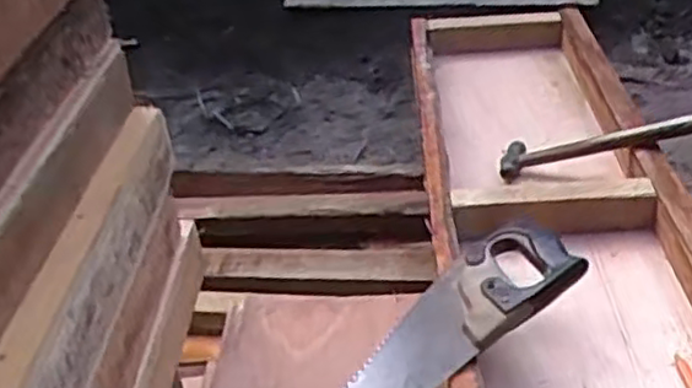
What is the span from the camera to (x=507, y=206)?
0.957 metres

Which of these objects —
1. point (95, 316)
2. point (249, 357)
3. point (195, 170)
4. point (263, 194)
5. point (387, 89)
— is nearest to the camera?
point (95, 316)

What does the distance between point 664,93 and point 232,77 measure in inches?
39.00

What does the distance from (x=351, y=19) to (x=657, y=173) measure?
118.5 centimetres

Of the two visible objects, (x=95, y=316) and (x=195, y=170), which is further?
(x=195, y=170)

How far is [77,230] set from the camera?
635mm

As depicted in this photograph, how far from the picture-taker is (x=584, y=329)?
0.817 meters

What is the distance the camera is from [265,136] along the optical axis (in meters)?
1.728

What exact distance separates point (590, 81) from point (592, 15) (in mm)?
677

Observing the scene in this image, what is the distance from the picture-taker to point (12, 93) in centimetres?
58.3

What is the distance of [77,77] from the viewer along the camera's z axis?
0.704 meters

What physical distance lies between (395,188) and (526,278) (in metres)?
0.470

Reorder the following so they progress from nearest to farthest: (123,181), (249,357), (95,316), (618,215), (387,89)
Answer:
(95,316)
(123,181)
(249,357)
(618,215)
(387,89)

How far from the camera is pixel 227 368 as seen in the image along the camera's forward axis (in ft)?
2.785

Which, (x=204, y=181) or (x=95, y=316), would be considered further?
(x=204, y=181)

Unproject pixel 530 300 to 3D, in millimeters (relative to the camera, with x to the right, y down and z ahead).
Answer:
(176, 101, 752)

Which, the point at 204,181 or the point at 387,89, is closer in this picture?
the point at 204,181

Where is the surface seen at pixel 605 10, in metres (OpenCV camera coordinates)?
(0.620, -0.439, 1.891)

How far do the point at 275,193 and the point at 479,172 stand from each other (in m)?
0.391

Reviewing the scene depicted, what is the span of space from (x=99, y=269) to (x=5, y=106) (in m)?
0.133

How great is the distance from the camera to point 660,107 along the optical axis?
1.701 m

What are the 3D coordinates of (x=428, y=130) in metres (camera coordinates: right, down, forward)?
(0.114, -0.086, 1.103)

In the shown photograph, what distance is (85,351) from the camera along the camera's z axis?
1.923 ft
